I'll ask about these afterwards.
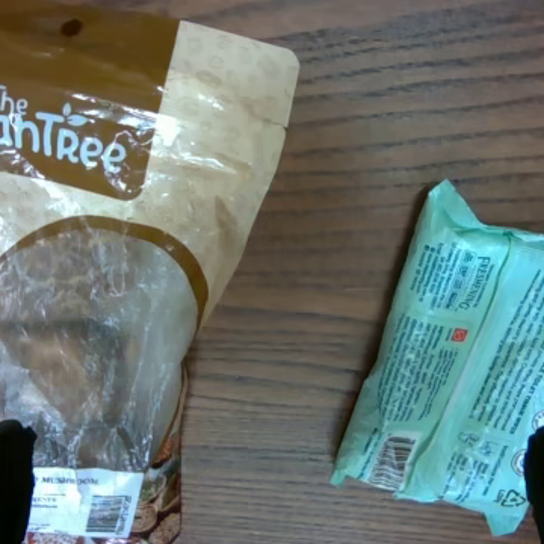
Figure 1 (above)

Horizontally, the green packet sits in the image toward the right.
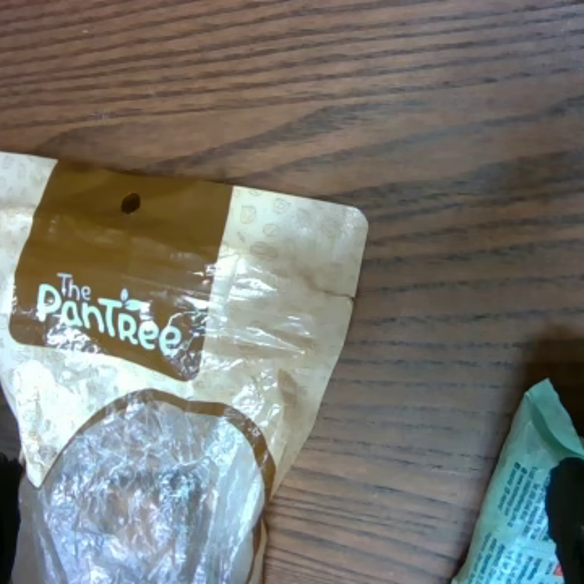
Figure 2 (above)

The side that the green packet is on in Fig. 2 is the right.
